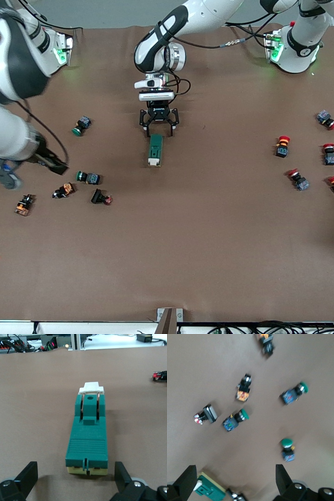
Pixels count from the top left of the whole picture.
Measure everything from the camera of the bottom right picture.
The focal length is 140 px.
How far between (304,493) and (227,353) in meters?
0.38

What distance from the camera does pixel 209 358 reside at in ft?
1.21

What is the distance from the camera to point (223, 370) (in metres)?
0.38

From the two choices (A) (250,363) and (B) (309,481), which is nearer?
(A) (250,363)

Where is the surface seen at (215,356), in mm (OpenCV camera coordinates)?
(-97, -169, 370)

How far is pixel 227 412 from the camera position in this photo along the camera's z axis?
0.42 meters

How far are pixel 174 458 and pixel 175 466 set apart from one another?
0.096 feet

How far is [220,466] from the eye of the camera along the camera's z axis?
46.7 cm

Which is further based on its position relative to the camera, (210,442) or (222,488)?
(222,488)

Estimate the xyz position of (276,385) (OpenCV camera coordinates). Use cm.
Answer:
(8.0, -10.1, 42.2)

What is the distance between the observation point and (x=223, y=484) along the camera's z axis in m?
0.49

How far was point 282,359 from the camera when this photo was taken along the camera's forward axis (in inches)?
15.88

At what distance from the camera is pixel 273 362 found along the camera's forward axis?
402 mm

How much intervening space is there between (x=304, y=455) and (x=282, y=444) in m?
0.12

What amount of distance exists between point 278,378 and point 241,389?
0.406 ft

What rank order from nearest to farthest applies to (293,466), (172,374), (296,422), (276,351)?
(172,374) → (276,351) → (296,422) → (293,466)

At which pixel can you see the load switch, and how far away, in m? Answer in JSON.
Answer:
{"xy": [209, 491], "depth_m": 0.445}

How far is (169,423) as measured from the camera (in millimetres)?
397
